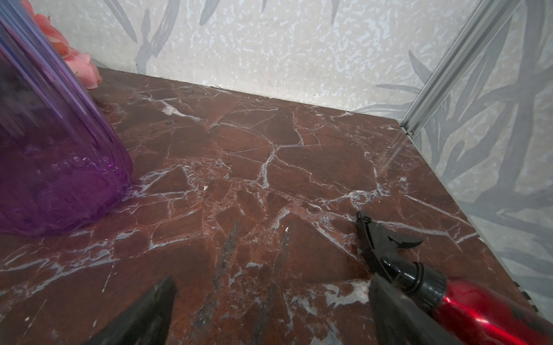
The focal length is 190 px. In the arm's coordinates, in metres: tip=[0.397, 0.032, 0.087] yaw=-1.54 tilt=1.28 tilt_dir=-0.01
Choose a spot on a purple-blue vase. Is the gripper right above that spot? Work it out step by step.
Purple-blue vase: pixel (66, 166)
Going straight down, the gripper lands at: (252, 323)
Offset right in the image: about -0.145 m
Offset up in the image: about 0.073 m
Image right, in the arm's axes = (cos(yaw), sin(yaw)) = (cos(-1.54), sin(-1.54)) = (0.031, -1.000)
Image up, in the arm's axes = (-sin(yaw), cos(yaw)) = (1.000, 0.031)
Move = offset right * image right + offset up * image up = -0.145 * (0.031, -1.000) + 0.073 * (1.000, 0.031) = (0.069, 0.147) m
New position = tip + move = (0.397, 0.032) + (0.069, 0.147) = (0.466, 0.179) m
Length of the move = sqrt(0.069^2 + 0.147^2) = 0.162 m
Lined up (within 0.02 m)? 0.162 >= 0.02, so no
